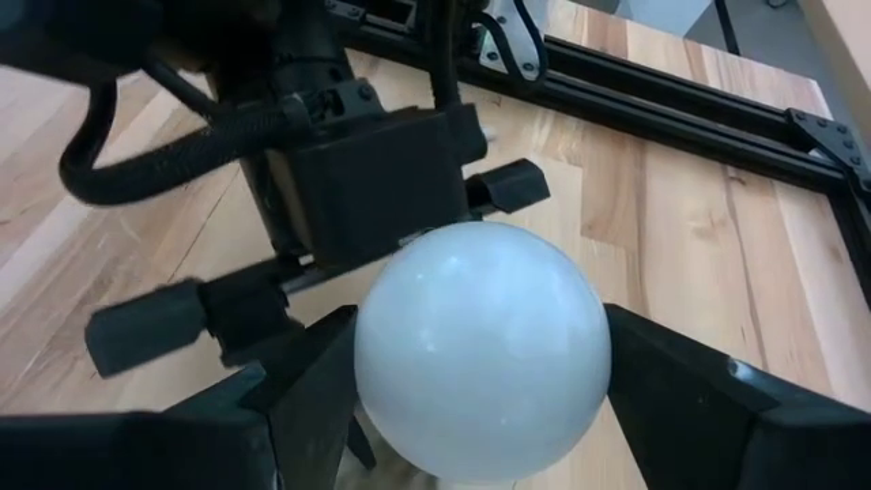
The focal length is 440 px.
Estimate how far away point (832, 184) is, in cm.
36.4
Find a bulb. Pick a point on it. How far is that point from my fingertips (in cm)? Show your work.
Where the fingertips would meet: at (478, 321), depth ≈ 10.9 cm
Bulb: at (482, 345), depth ≈ 8.4 cm
Forward = object depth - fingertip depth = 8.4 - 10.9 = -2.5 cm
Right of the fingertips ≈ -0.2 cm
Down from the fingertips ≈ 0.0 cm
Straight-line distance = sqrt(forward^2 + right^2 + down^2) = sqrt((-2.5)^2 + (-0.2)^2 + 0.0^2) = 2.5 cm
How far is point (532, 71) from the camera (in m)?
0.346
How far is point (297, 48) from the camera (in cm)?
14.7
